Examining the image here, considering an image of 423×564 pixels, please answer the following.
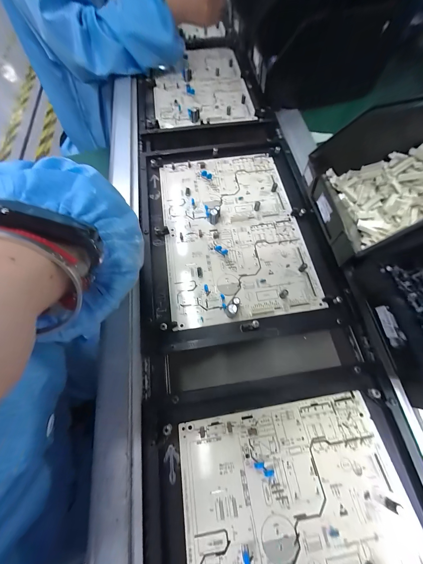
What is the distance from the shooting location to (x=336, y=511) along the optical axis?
18.3 cm

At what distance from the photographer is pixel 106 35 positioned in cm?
40.7

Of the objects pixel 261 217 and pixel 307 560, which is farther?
pixel 261 217

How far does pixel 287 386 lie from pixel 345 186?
0.905 ft

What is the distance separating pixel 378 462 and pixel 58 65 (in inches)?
36.44

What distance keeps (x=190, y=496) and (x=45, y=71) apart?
0.907 metres

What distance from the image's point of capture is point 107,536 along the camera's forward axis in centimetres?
17.7

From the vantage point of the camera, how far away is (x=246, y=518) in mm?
182

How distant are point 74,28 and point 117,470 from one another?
0.713 meters

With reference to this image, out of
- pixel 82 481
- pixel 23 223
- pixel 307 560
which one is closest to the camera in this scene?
pixel 23 223

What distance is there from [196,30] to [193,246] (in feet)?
2.074

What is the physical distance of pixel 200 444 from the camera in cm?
20.8

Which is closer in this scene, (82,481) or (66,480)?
(66,480)

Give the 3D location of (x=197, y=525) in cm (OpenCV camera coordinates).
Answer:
(-1.2, 21.2, 18.1)

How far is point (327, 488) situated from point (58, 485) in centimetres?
27.5

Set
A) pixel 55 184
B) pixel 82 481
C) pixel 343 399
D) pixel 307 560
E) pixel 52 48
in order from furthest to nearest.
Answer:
1. pixel 52 48
2. pixel 82 481
3. pixel 343 399
4. pixel 307 560
5. pixel 55 184

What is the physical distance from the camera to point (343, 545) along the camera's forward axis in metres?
0.173

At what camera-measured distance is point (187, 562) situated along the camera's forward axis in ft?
0.563

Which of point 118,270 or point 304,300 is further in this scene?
point 304,300

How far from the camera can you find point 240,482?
19.3 centimetres

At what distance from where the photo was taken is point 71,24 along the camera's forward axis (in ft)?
1.293

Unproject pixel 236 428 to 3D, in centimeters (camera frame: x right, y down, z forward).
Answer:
(2.6, 15.0, 21.4)

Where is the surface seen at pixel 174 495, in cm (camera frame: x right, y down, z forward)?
(-3.4, 20.0, 19.5)
